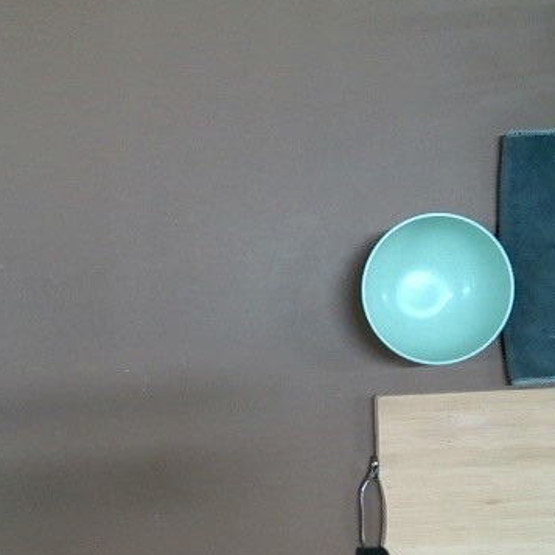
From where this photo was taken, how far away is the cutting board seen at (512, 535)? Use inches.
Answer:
About 22.4 in from the camera.
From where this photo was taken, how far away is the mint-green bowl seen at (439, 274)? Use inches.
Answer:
About 22.2 in from the camera.
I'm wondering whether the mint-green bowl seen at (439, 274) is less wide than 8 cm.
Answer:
nope
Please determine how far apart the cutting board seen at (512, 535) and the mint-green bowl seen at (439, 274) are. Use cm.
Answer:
25.9 cm or so.
